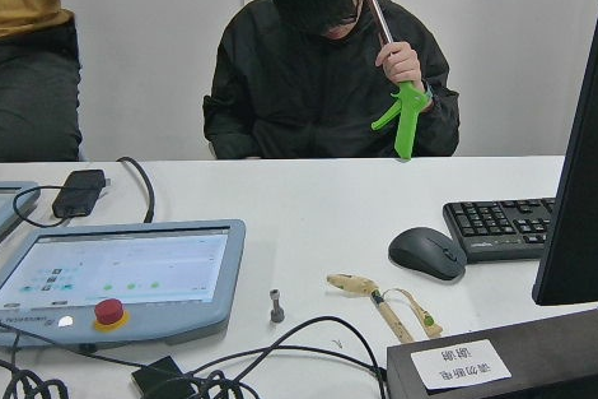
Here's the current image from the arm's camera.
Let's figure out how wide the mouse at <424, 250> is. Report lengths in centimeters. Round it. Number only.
6
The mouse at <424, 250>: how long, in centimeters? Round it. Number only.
10
